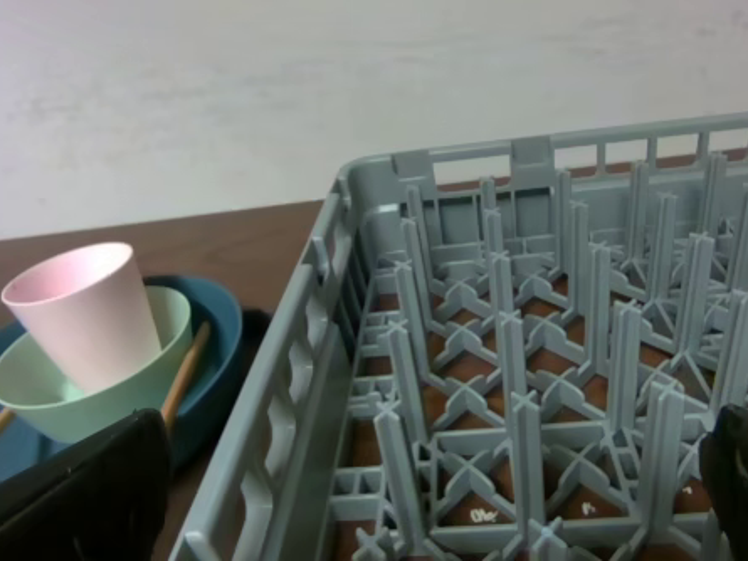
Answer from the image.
### With 10 centimetres more along my pointing direction, would I still be short of the cup at column 76, row 301? True or false?
true

### If you want to line up with the cup at column 76, row 301, is it a left or a right move?
left

### Should the TCP slide left or right to align with the mint-green bowl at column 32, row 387?
left

### How far away does the mint-green bowl sit from the point where this was shot (centimeters)?
approx. 33.7 centimetres

